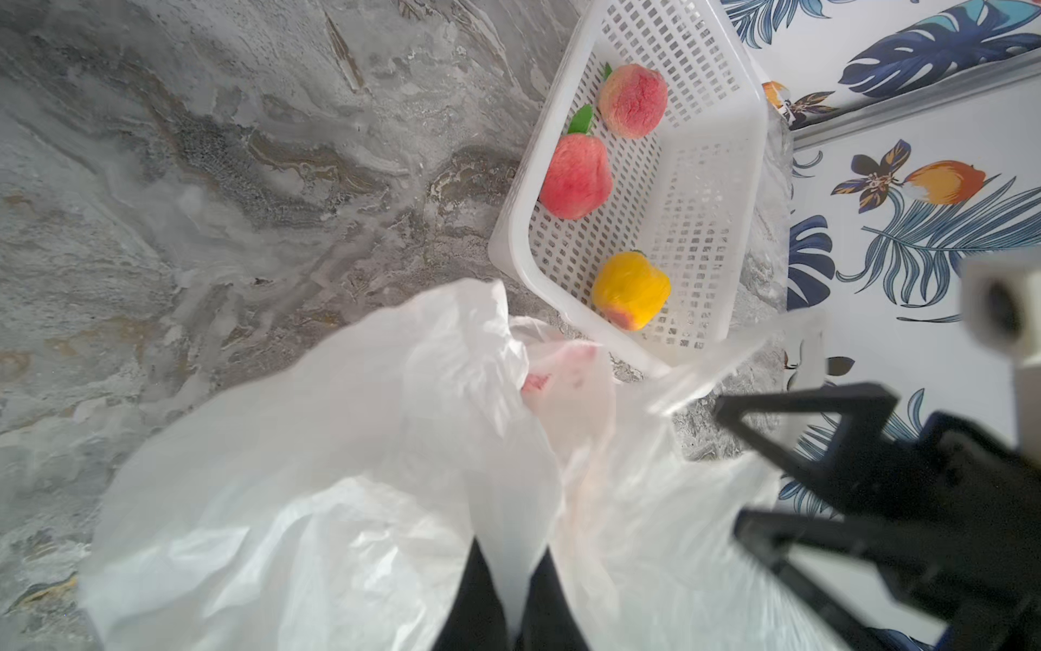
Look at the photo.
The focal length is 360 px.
<question>Would the white basket at (678, 209) be right of centre in a horizontally flipped copy of this image?</question>
<answer>no</answer>
<question>With 12 o'clock as straight ahead, which is closer to the direction of the white basket at (678, 209) for a viewer at the camera looking where it looks: 9 o'clock or 3 o'clock?</question>
<answer>3 o'clock</answer>
